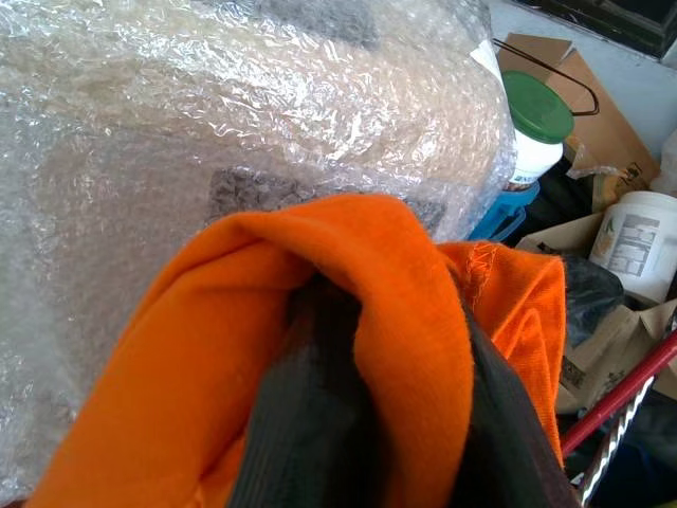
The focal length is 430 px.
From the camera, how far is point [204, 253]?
Maybe 7.9 cm.
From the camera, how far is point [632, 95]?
Maybe 84.6 cm.
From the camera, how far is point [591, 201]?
Maybe 84.4 cm.
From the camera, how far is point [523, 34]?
Maybe 77.7 cm.
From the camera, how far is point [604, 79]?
Maybe 81.2 cm.
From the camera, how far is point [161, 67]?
Maybe 14.5 cm.
